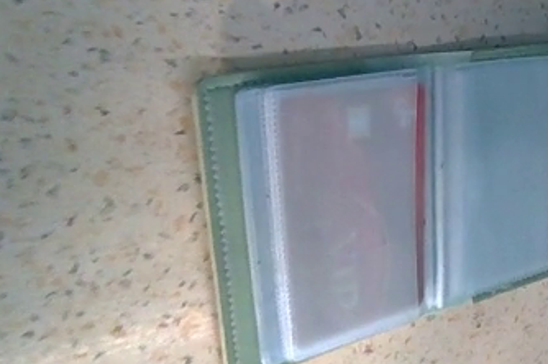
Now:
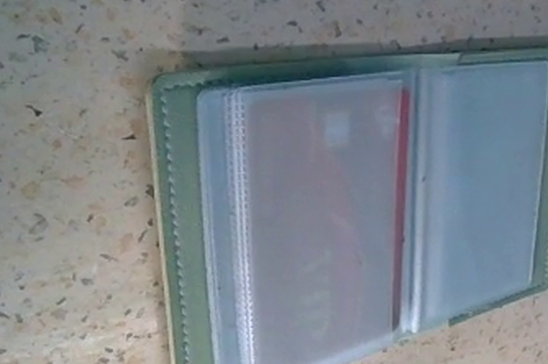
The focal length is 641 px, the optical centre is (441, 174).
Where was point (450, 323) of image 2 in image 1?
[474, 301]
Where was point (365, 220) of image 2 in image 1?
[388, 203]
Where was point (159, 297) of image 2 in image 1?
[208, 271]
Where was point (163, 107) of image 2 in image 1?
[206, 105]
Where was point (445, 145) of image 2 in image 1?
[461, 134]
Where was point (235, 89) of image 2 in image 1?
[267, 88]
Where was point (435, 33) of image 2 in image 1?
[449, 33]
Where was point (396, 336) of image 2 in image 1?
[422, 312]
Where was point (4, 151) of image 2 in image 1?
[78, 145]
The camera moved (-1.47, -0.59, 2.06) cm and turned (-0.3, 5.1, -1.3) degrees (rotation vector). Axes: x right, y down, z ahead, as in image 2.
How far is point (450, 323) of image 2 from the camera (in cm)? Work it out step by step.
In image 1: (474, 301)
Lens distortion: small
Without the rotation = (474, 301) rotated by (0.3, -5.1, 1.3) degrees = (414, 298)
Parallax in x = 414 - 450 = -36 px
Pixels from centre = 414 - 441 = -27 px
Depth = (focal length * move right - pixels from centre * move ahead) / parallax = (641 * (-1.47) - (-27) * 2.06) / (-36) = (-942.27 - (-55.62)) / (-36) = -886.65 / (-36) = 24.6 cm
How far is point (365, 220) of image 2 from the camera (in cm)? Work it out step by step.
In image 1: (388, 203)
Lens distortion: small
Without the rotation = (388, 203) rotated by (0.3, -5.1, 1.3) degrees = (329, 198)
Parallax in x = 329 - 365 = -36 px
Pixels from centre = 329 - 441 = -112 px
Depth = (focal length * move right - pixels from centre * move ahead) / parallax = (641 * (-1.47) - (-112) * 2.06) / (-36) = (-942.27 - (-230.72)) / (-36) = -711.55 / (-36) = 19.8 cm
